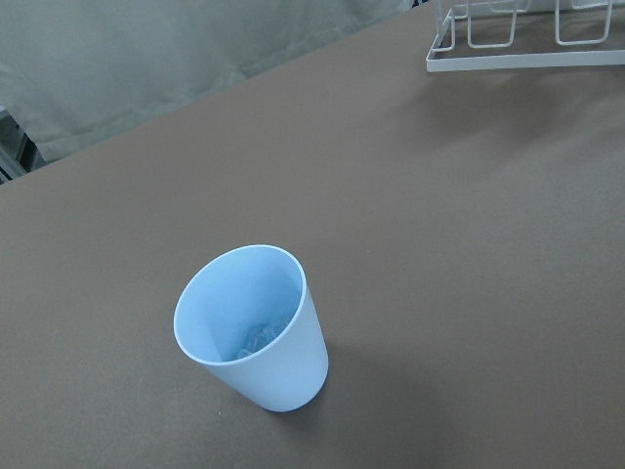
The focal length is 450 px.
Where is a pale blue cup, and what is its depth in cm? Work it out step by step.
Location: (246, 322)
Endpoints: (196, 274), (328, 368)
Apparent span = √((328 − 196)² + (368 − 274)²) = 162 px
True span ≈ 10.2 cm
Depth = focal length × true span ÷ apparent span = 450 × 10.2 ÷ 162 = 28.3 cm
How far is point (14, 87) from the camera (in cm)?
105.9
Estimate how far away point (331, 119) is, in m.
0.502
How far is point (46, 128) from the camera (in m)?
1.134
